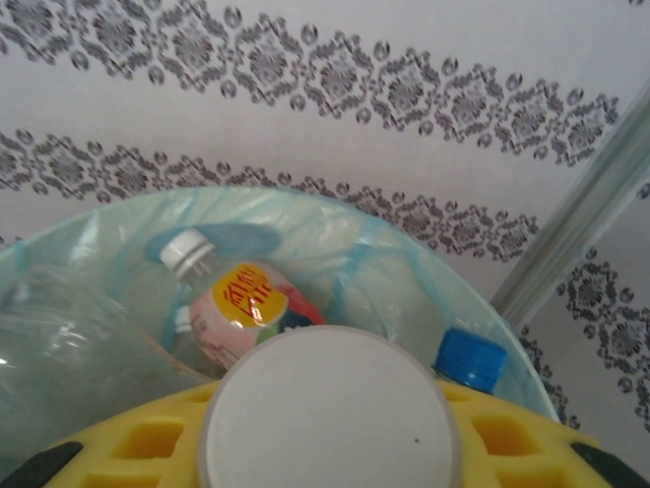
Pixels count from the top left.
pixel <630, 45> → pixel <536, 132> length (centimeters): 9.1
depth to pixel <284, 131> (centimeters): 36.6
pixel <284, 131> / pixel <14, 107> distance (centimeters): 23.3
pixel <14, 107> depth value (centimeters): 34.1
pixel <630, 45> z distance from camera (centimeters): 32.4
pixel <1, 184> depth (centimeters): 38.9
